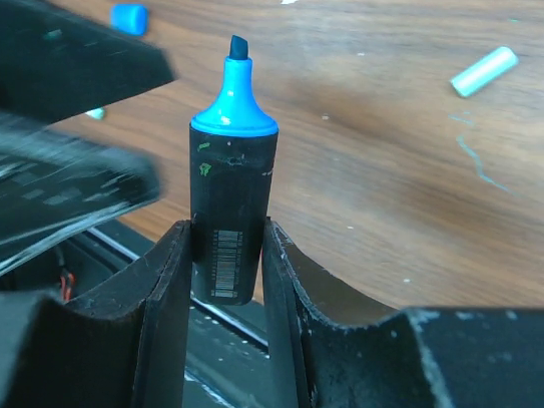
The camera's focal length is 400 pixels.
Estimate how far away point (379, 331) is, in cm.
3.7
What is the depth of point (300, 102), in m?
0.28
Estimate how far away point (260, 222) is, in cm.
13.5
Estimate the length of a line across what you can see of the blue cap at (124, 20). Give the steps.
True size ≈ 3.6 cm
Edges: (110, 20), (148, 20)
Size in pixels = 148 - 110 = 38 px
